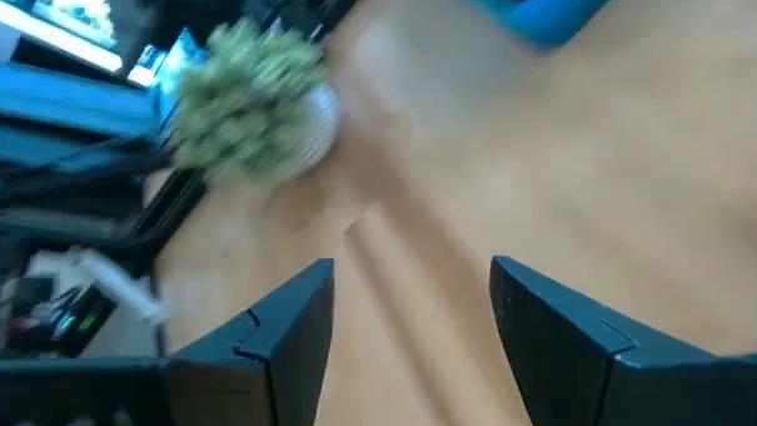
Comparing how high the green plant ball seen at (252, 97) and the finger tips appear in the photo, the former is higher.
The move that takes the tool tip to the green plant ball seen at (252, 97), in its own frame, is 11.1 cm left, 2.2 cm up and 23.6 cm forward.
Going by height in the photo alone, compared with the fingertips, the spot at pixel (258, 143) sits higher.
